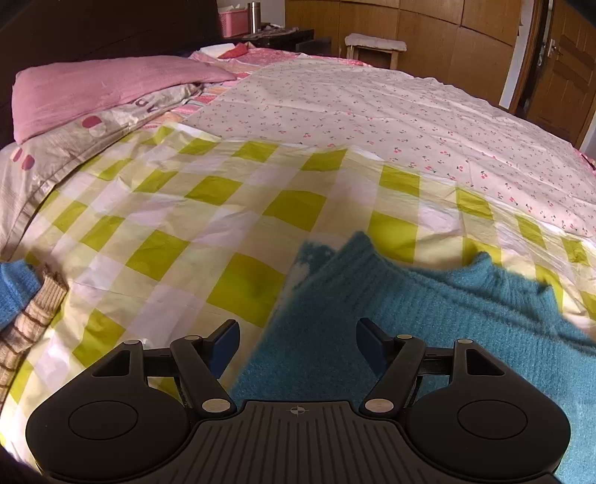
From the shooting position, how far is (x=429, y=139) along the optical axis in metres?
0.443

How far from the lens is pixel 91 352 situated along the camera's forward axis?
0.643 ft

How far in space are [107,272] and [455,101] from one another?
927 millimetres

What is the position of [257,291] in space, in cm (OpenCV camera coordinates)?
(-3.5, 2.9, 23.9)

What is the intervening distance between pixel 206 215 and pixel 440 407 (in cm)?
29.4

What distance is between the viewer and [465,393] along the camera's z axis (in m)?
0.056

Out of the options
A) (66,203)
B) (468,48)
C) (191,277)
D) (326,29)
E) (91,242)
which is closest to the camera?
(191,277)

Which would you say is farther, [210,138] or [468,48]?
[468,48]

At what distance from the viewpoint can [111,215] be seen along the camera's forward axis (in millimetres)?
306

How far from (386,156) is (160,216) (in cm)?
33.5

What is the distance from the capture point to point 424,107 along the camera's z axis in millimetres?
565

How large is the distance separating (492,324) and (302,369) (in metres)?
0.153

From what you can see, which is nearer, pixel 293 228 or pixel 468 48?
pixel 293 228

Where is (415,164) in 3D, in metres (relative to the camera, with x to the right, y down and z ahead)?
(0.181, -0.145, 0.387)

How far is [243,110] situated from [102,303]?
0.488 metres

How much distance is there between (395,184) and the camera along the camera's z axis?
0.347 m

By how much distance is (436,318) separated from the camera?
0.188 meters

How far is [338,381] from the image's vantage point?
15.9 cm

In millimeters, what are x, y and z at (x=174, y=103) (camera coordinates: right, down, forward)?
(-305, -379, 559)

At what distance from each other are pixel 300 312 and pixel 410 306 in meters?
0.083

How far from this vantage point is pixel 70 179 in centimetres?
35.9

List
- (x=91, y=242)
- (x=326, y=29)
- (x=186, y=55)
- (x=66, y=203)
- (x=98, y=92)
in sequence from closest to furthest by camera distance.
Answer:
(x=91, y=242) < (x=66, y=203) < (x=98, y=92) < (x=186, y=55) < (x=326, y=29)

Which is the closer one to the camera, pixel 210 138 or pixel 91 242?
pixel 91 242
